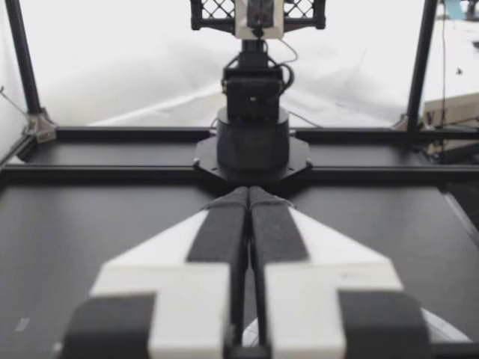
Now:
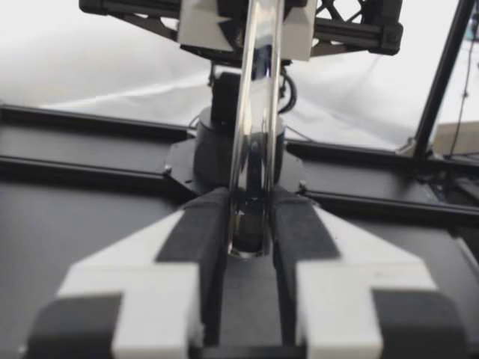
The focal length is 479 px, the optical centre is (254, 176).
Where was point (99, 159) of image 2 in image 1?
[140, 161]
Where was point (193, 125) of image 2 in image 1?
[214, 125]
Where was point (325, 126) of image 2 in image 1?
[329, 114]
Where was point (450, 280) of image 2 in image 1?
[437, 223]
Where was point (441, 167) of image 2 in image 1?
[432, 136]
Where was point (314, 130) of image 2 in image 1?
[320, 119]
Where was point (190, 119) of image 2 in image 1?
[211, 121]
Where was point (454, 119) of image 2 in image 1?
[443, 94]
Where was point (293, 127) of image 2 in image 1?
[304, 118]
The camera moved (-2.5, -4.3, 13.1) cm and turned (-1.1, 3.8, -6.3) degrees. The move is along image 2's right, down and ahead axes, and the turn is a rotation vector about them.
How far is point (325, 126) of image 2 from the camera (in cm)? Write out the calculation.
Same point in image 1: (329, 114)
Lens distortion: small
Corrected for the turn = (329, 114) rotated by (1.1, -3.8, 6.3) degrees = (304, 112)
Parallax in x = 304 − 325 = -21 px
Pixels from centre = 304 − 254 = 50 px
Depth = (focal length × move right − pixels from centre × move ahead) ÷ parallax = (479 × (-2.5) − 50 × 13.1) ÷ (-21) = (-1197.5 − 655) ÷ (-21) = -1852.5 ÷ (-21) = 88.2 cm
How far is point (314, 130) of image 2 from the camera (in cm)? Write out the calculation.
Same point in image 1: (320, 119)
Lens distortion: small
Corrected for the turn = (320, 119) rotated by (1.1, -3.8, 6.3) degrees = (294, 116)
Parallax in x = 294 − 314 = -20 px
Pixels from centre = 294 − 254 = 40 px
Depth = (focal length × move right − pixels from centre × move ahead) ÷ parallax = (479 × (-2.5) − 40 × 13.1) ÷ (-20) = (-1197.5 − 524) ÷ (-20) = -1721.5 ÷ (-20) = 86.1 cm
